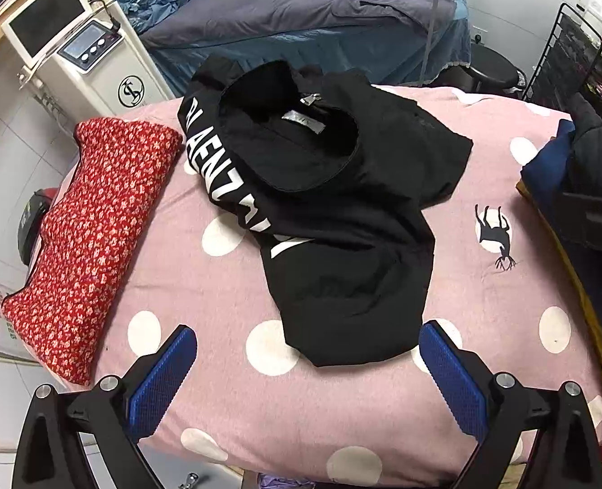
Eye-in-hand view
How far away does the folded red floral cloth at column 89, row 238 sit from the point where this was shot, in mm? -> 368mm
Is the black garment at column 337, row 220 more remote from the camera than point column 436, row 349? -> yes
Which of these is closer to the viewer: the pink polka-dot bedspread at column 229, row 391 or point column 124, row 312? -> the pink polka-dot bedspread at column 229, row 391
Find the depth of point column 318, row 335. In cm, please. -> 27.3cm
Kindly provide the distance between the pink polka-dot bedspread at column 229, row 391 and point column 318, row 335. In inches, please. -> 6.3in
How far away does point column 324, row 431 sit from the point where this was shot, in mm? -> 285mm
